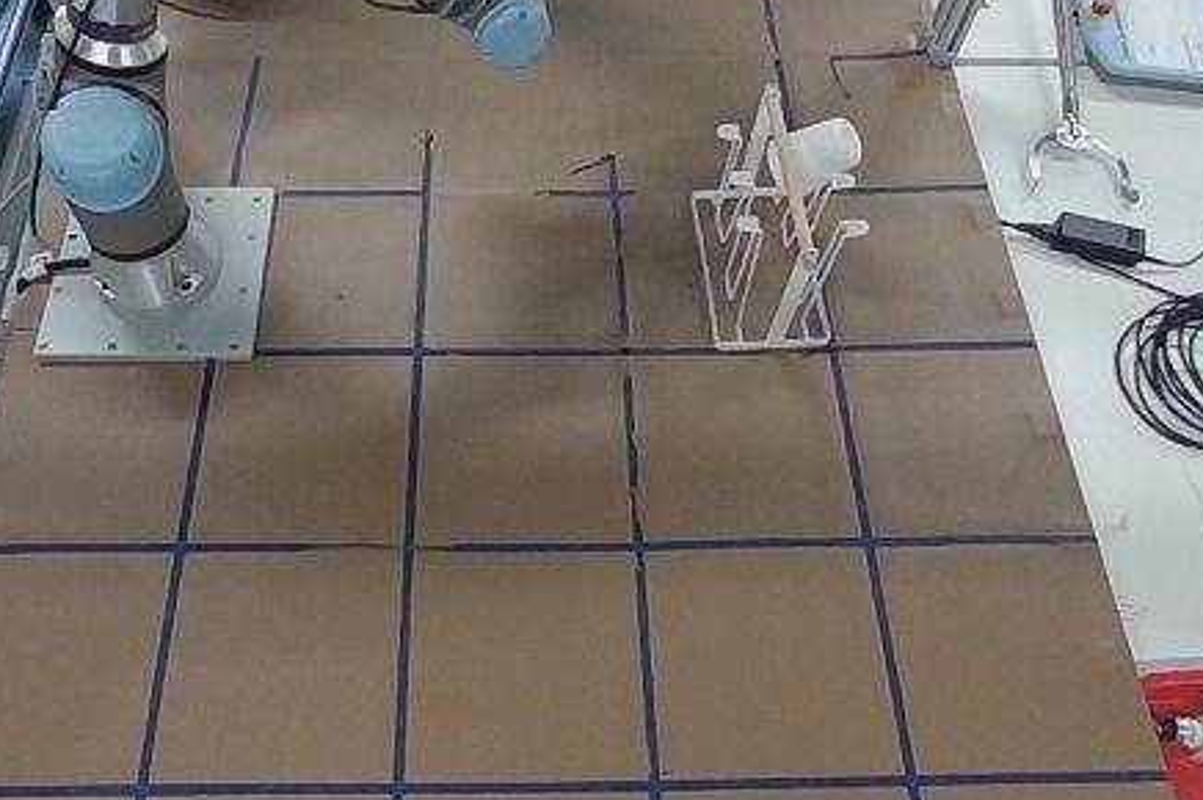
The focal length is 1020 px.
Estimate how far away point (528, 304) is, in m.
1.217
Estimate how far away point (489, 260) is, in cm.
124.3
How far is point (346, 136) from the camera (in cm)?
135.0
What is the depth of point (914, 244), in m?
1.248
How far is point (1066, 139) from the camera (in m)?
1.413
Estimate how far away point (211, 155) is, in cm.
132.9
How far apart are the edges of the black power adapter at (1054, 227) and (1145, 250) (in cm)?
11.7
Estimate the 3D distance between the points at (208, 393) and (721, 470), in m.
0.581
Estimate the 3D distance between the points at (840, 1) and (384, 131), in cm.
68.8
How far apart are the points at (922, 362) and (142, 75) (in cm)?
92.2
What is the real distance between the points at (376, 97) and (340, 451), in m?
0.539
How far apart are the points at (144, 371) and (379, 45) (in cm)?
58.8
